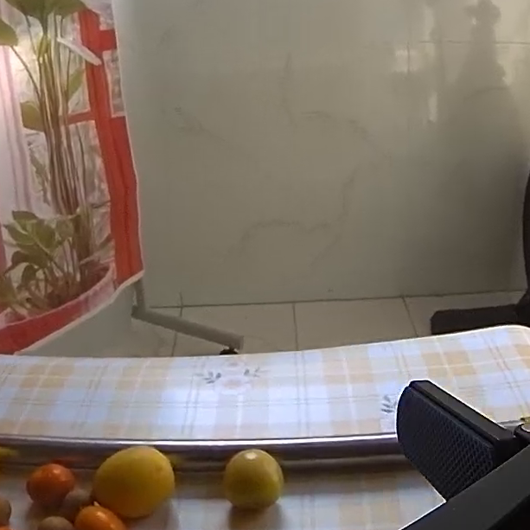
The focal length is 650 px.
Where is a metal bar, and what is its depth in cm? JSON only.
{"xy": [181, 446], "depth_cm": 51.4}
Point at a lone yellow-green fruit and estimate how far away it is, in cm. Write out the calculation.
Location: (252, 479)
Endpoints: (222, 480), (284, 480)
Size in pixels = 284 - 222 = 62 px
True size ≈ 4.7 cm
Distance = focal length * true size / size in pixels = 650 * 4.7 / 62 = 49.3 cm
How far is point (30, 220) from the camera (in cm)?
123.8
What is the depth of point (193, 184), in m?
1.60
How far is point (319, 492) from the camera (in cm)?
48.3
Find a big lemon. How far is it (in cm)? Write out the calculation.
Location: (133, 483)
Endpoints: (103, 461), (165, 501)
Size in pixels = sqrt((165 - 103)^2 + (501 - 461)^2) = 74 px
True size ≈ 5.6 cm
Distance = focal length * true size / size in pixels = 650 * 5.6 / 74 = 49.2 cm
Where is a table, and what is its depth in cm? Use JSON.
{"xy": [303, 376], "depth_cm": 63.3}
